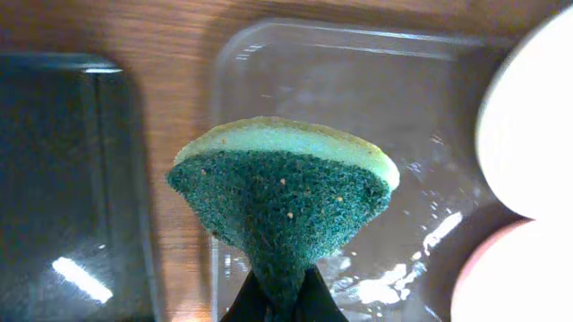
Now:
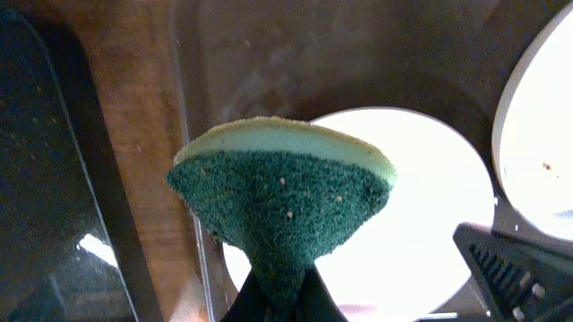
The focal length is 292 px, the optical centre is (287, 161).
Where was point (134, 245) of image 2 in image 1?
[154, 247]
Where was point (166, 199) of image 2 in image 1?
[186, 210]
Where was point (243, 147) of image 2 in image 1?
moved
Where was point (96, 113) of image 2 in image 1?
[143, 137]
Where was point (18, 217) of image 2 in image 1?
[62, 216]
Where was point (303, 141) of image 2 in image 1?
moved
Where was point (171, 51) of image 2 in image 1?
[208, 96]
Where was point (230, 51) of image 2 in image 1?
[252, 100]
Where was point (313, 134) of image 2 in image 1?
moved
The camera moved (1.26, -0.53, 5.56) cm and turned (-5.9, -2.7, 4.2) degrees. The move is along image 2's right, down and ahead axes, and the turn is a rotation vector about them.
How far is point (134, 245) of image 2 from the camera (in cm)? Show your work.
Match in image 1: (154, 247)
Lens distortion: small
Without the rotation = (154, 247) rotated by (5.9, 2.7, -4.2) degrees = (179, 222)
Shift in x = 179 - 134 = 45 px
Pixels from centre = 179 - 287 = -108 px
Depth = (focal length * move right - pixels from centre * move ahead) / shift = (292 * 1.26 - (-108) * 5.56) / 45 = (367.92 - (-600.48)) / 45 = 968.4 / 45 = 21.5 cm
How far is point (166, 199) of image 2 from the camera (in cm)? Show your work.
Match in image 1: (186, 210)
Lens distortion: small
Without the rotation = (186, 210) rotated by (5.9, 2.7, -4.2) degrees = (205, 186)
Shift in x = 205 - 166 = 39 px
Pixels from centre = 205 - 287 = -82 px
Depth = (focal length * move right - pixels from centre * move ahead) / shift = (292 * 1.26 - (-82) * 5.56) / 39 = (367.92 - (-455.92)) / 39 = 823.84 / 39 = 21.1 cm
